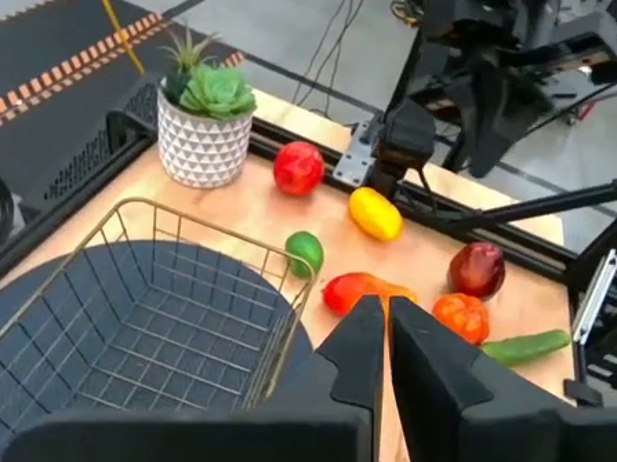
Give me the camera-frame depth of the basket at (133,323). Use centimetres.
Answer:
About 52.7 centimetres from the camera.
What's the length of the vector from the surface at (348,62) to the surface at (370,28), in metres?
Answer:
It comes to 0.602 metres.
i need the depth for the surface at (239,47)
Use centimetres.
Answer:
264.7 centimetres.
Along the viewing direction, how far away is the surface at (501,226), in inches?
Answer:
The depth is 29.5 inches.
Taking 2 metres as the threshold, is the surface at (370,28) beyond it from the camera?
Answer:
Yes
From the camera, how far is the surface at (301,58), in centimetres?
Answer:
The camera is 272.5 centimetres from the surface at (301,58).
